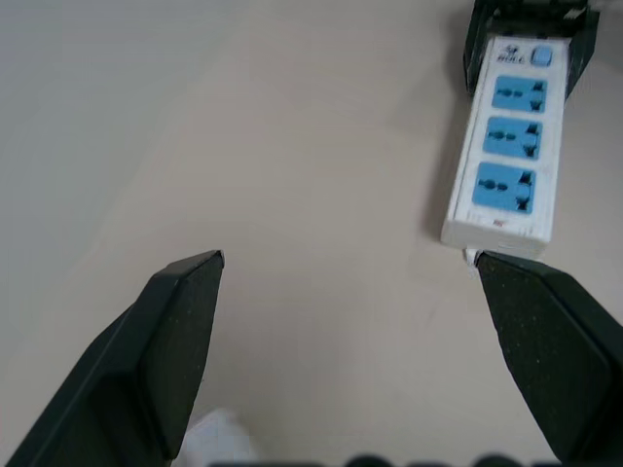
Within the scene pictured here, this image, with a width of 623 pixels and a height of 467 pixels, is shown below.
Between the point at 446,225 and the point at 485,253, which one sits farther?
the point at 446,225

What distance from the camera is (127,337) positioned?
0.206 ft

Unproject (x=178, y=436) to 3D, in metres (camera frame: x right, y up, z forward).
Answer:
(-0.025, -0.038, 0.071)

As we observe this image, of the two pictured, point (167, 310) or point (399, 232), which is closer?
point (167, 310)

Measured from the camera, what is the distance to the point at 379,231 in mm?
249

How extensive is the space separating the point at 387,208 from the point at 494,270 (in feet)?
0.54

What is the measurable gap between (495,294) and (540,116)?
0.20m

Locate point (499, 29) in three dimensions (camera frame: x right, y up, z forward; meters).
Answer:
(0.145, 0.159, 0.294)

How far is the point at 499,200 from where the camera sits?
0.714ft

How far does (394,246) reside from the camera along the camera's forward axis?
24.2cm

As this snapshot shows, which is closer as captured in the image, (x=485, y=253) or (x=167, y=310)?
(x=167, y=310)

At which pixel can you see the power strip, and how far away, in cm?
[505,157], 23.1 cm

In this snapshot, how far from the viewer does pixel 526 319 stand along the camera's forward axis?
80 mm

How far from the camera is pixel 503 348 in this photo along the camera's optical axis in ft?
0.30

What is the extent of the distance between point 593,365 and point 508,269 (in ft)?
0.10

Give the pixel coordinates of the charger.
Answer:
(219, 439)

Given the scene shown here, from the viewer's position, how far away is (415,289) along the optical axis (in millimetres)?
226

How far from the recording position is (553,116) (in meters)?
0.24
